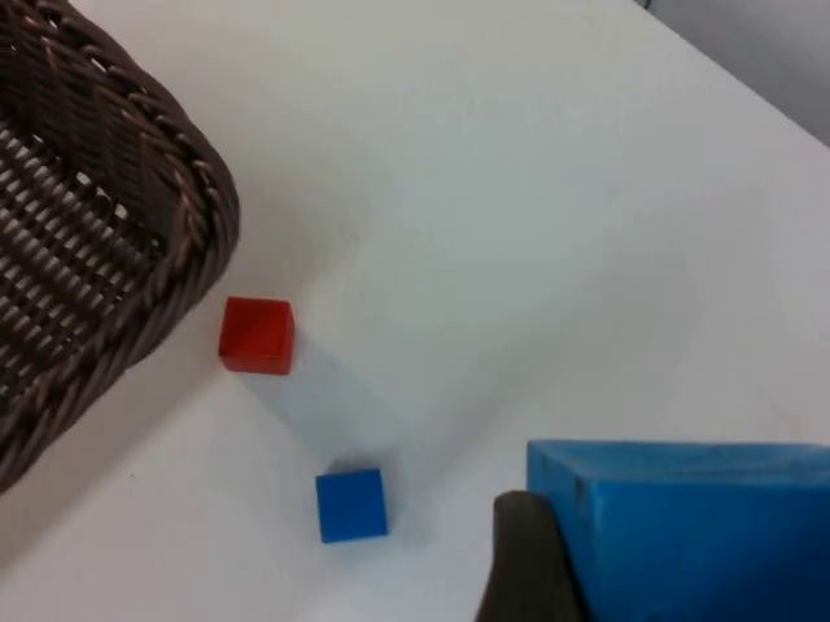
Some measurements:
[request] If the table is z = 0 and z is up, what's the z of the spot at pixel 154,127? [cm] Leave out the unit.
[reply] 11.5
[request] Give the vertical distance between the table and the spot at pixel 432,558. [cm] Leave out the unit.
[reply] 0.0
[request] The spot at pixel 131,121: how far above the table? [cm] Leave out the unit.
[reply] 10.9
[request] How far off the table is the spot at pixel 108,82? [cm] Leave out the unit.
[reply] 11.6
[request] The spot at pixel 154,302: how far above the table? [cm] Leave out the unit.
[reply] 11.1
